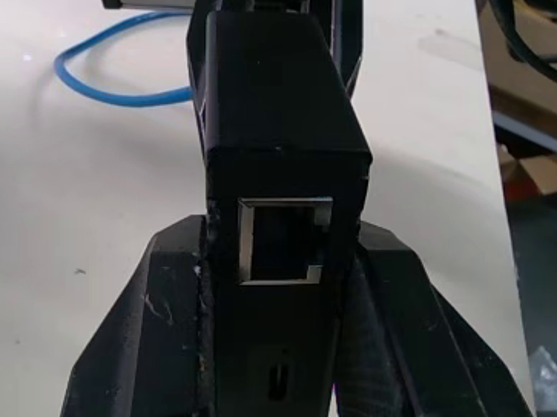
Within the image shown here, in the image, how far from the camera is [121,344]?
0.067m

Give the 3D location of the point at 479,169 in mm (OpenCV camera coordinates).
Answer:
(120, -24, 381)

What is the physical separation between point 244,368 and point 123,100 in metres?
0.247

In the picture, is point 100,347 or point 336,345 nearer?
point 100,347

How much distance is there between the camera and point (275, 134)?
7.7cm

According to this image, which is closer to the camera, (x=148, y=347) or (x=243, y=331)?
(x=148, y=347)

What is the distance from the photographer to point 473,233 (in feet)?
1.086

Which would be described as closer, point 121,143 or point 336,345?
point 336,345

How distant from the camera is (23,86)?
0.986 ft

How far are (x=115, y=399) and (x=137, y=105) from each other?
10.59 inches

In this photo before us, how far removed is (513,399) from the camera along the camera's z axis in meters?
0.066

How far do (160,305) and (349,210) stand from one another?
2.7 cm

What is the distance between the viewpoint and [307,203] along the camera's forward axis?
0.078 meters

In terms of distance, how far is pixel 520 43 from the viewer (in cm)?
28.4

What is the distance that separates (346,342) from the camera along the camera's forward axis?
0.278 ft

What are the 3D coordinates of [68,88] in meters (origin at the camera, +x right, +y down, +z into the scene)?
(-0.112, -0.064, 0.310)

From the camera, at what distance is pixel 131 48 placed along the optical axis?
356mm

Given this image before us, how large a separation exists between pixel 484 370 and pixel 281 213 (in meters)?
0.029

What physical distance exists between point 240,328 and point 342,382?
16 millimetres

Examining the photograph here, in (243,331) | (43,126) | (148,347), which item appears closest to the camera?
(148,347)

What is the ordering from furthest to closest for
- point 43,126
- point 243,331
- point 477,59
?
point 477,59
point 43,126
point 243,331

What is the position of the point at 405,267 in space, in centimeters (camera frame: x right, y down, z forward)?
(1.6, 0.7, 8.0)

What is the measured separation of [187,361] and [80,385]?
0.012 m
